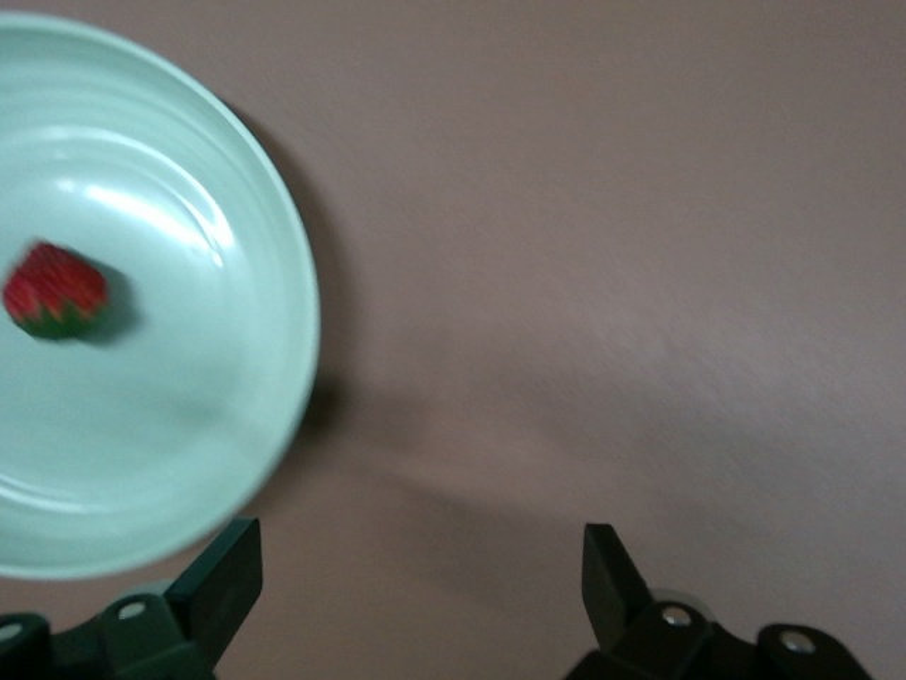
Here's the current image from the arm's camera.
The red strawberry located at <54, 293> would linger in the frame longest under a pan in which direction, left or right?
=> Left.
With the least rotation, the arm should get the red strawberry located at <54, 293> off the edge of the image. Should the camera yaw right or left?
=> Right.
